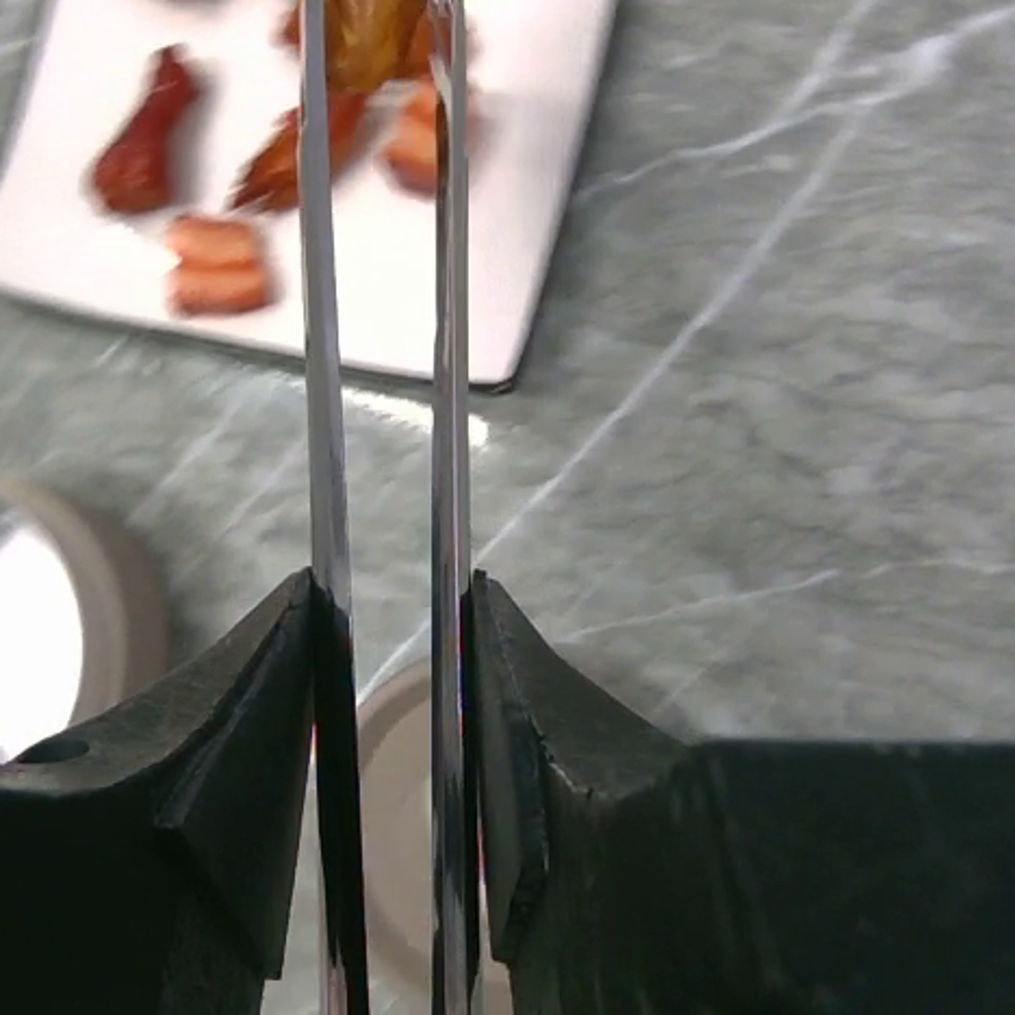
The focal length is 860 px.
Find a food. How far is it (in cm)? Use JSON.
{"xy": [131, 178], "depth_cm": 29.4}
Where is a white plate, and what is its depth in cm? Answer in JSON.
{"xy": [44, 246], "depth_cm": 31.1}
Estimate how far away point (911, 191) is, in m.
0.27
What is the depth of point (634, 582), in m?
0.28
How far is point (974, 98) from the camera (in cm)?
26.8
